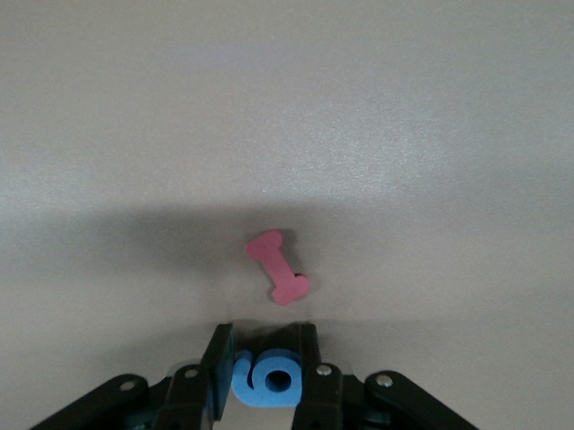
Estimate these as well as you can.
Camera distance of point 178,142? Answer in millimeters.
Roughly 152mm
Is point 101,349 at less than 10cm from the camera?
No
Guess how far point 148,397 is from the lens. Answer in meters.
Roughly 0.110m
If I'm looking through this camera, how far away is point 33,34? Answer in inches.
Roughly 5.9in
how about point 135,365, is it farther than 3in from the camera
Yes
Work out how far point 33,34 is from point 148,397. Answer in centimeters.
Roughly 15.6cm
